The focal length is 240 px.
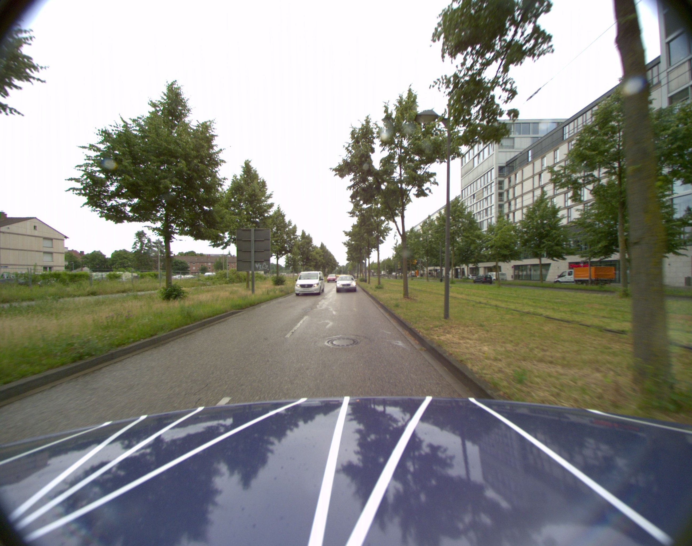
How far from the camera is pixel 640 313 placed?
93.5 inches

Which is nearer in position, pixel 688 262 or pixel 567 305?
pixel 567 305

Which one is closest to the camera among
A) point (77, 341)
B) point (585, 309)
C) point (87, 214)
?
point (77, 341)

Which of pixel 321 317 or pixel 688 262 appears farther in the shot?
pixel 688 262

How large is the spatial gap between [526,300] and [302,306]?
36.8ft

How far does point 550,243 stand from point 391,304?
29351mm

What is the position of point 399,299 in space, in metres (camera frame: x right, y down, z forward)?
(2.67, 1.21, 12.43)

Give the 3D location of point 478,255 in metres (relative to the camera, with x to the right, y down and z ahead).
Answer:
(23.64, -3.74, 43.87)

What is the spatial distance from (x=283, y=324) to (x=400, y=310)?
14.2 feet

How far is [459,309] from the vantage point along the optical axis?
32.1 ft

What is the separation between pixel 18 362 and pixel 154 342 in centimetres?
199

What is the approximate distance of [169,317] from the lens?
7.73 meters

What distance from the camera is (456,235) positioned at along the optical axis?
3229 cm

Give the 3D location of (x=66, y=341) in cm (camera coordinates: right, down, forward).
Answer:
(-562, 132, 487)

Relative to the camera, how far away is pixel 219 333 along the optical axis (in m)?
7.15

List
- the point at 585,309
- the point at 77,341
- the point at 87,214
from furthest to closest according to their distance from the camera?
1. the point at 87,214
2. the point at 585,309
3. the point at 77,341

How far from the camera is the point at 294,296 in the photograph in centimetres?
1853

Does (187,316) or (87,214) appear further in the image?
(87,214)

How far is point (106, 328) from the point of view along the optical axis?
5.69 metres

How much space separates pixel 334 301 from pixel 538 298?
11.3 meters

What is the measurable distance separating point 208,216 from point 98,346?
31.9 feet

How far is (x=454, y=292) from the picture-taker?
689 inches

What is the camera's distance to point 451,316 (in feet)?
25.6
